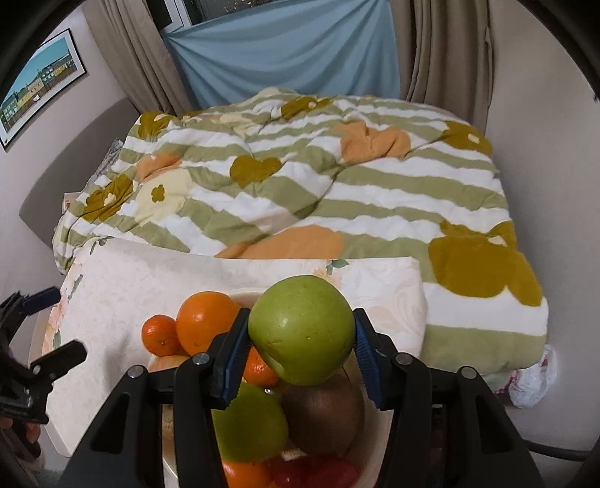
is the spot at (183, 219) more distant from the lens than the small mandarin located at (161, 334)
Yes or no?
yes

